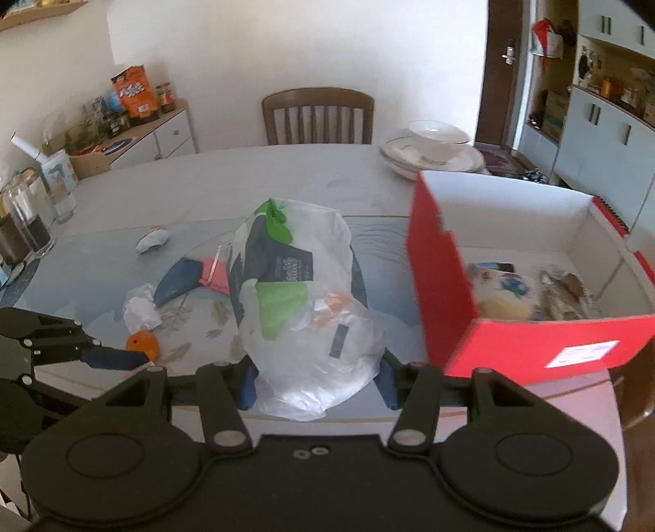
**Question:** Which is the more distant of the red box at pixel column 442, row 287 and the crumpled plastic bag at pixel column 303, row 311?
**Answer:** red box

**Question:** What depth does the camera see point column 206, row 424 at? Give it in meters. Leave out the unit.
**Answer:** 0.061

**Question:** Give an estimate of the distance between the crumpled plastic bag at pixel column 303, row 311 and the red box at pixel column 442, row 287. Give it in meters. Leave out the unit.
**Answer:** 0.170

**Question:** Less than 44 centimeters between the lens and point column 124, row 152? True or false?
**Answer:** false

